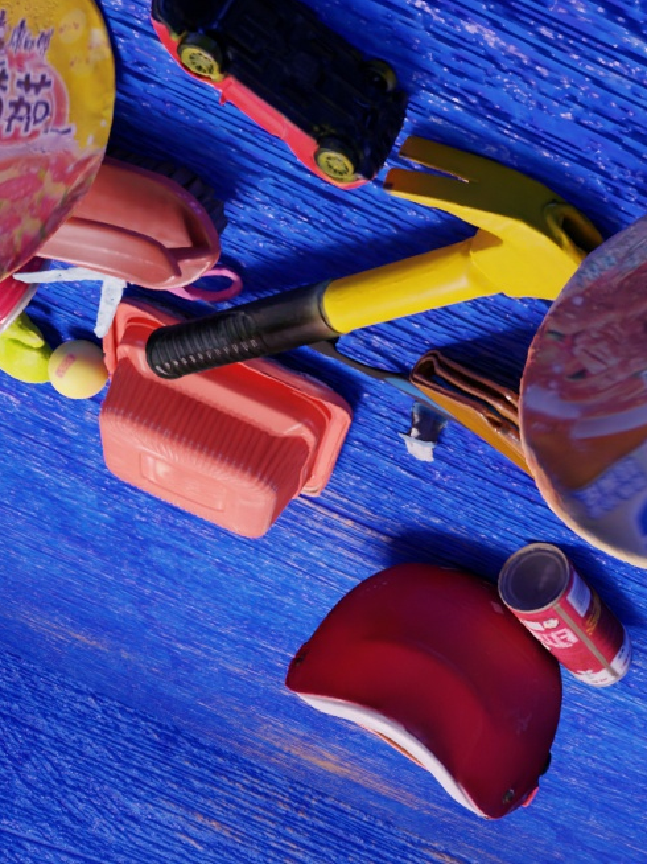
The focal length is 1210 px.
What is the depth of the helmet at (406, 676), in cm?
93.9
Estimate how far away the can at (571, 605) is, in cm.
86.2
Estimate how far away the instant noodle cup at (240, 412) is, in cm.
78.3
